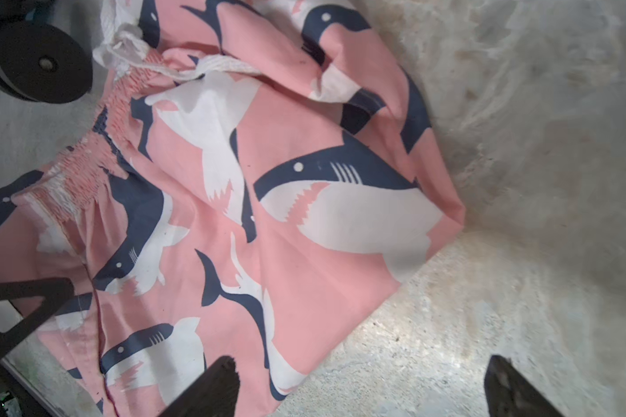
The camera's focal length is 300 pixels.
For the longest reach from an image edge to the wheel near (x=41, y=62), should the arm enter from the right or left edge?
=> right
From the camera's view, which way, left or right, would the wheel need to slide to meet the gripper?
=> right
